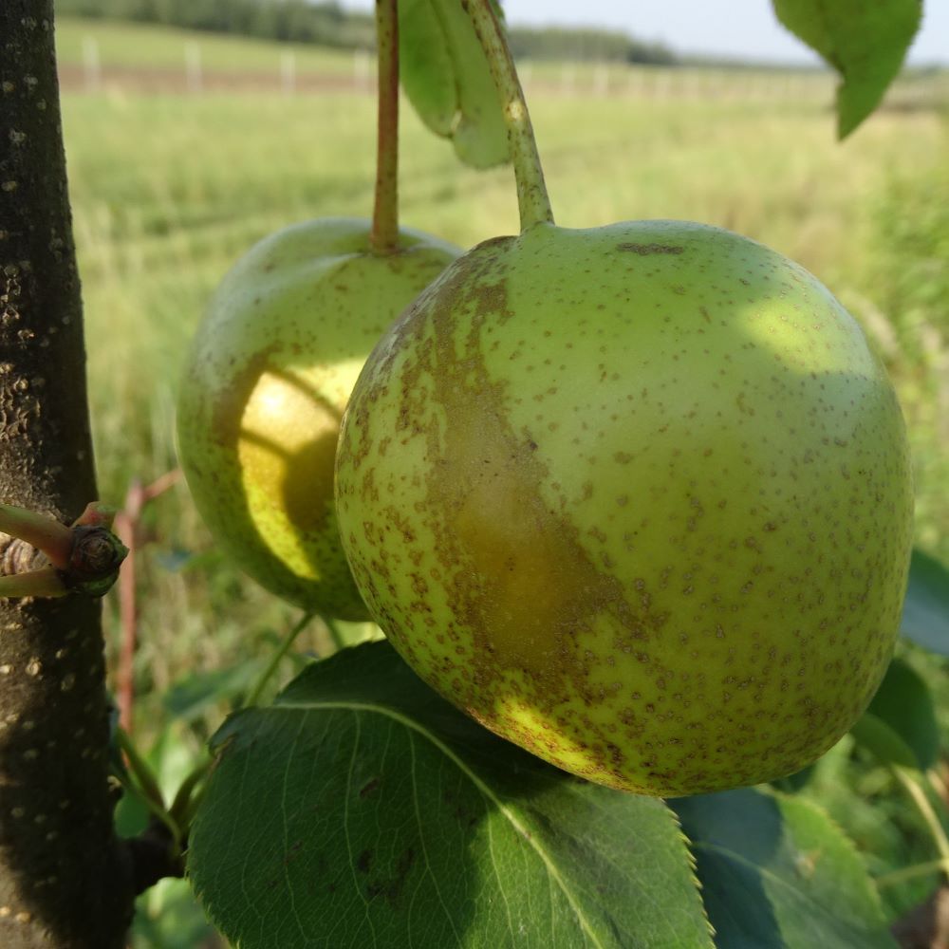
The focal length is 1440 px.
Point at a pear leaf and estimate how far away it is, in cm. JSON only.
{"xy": [908, 712], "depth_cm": 26.7}
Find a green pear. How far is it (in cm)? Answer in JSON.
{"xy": [635, 501], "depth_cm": 16.0}
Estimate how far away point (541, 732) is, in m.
0.172
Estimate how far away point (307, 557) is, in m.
0.209
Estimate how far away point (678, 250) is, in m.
0.172
